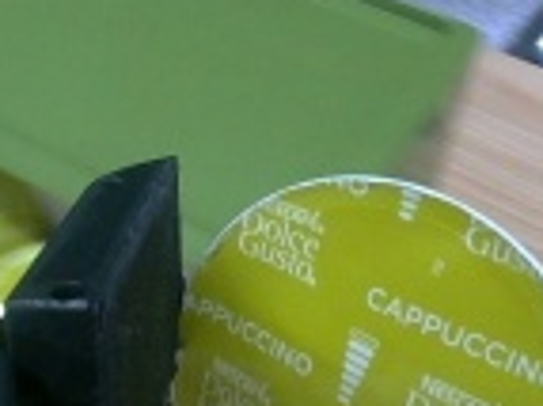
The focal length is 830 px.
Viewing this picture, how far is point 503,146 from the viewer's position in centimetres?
40.4

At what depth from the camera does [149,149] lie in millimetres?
185

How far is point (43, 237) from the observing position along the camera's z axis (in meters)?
0.23

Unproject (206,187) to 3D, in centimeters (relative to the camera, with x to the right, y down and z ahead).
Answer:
(-1.4, -0.3, 17.8)

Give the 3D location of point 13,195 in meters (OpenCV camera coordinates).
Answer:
(-0.071, -0.002, 0.229)

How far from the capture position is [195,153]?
0.19 metres

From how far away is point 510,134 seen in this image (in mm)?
411

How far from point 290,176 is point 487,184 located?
0.22 meters

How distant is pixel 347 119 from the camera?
0.20 meters

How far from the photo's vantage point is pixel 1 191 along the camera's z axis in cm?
22.7

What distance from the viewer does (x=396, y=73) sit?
0.706 feet

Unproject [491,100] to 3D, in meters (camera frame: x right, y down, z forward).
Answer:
(0.117, -0.054, 0.431)

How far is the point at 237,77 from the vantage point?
0.21 m
